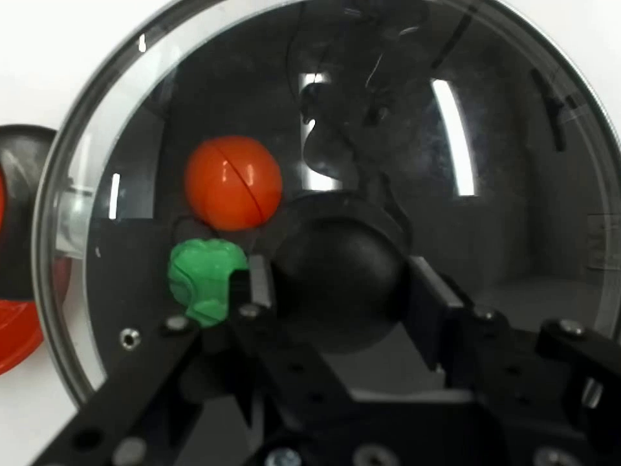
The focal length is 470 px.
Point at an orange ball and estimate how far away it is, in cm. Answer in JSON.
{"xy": [233, 182], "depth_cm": 20.8}
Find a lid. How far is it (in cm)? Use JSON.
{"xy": [530, 214], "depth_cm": 20.3}
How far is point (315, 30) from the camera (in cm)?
19.9
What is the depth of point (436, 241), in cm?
20.6
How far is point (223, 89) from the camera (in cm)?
20.6
